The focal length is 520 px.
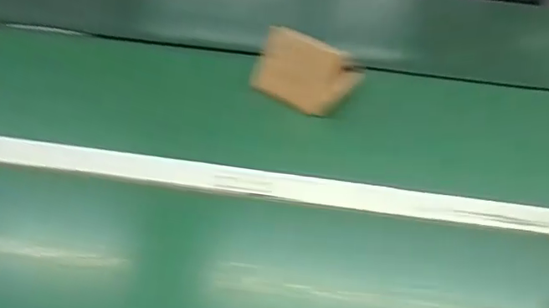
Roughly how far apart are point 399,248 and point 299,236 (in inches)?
6.82

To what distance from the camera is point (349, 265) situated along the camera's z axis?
0.90 meters

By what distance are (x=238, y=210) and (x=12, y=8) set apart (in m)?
0.83

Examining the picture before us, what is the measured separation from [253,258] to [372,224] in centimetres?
21.7

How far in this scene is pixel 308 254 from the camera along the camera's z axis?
918 millimetres

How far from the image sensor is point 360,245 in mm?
901

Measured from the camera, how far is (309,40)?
65.1 centimetres

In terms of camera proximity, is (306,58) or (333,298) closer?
(306,58)

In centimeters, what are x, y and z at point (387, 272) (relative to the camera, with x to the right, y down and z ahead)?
(18.8, 19.8, 87.3)

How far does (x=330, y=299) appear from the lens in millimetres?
858

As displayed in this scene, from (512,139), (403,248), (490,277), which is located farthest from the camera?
(403,248)

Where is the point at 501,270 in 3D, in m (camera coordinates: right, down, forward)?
(0.339, 0.174, 0.780)

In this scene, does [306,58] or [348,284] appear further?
[348,284]

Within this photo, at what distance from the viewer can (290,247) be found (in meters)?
0.92

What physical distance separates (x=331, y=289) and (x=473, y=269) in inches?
9.14

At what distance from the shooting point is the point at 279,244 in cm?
92.5

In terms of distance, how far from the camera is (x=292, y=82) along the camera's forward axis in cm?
67.0

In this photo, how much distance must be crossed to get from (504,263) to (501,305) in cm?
6.3

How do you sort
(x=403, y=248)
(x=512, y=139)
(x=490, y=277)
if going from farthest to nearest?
1. (x=403, y=248)
2. (x=490, y=277)
3. (x=512, y=139)

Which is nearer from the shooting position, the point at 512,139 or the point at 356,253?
the point at 512,139

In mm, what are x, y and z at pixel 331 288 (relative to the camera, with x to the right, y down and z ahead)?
(98, 230, 894)

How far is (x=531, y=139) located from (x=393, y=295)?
1.175 feet

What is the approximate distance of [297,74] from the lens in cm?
66.6
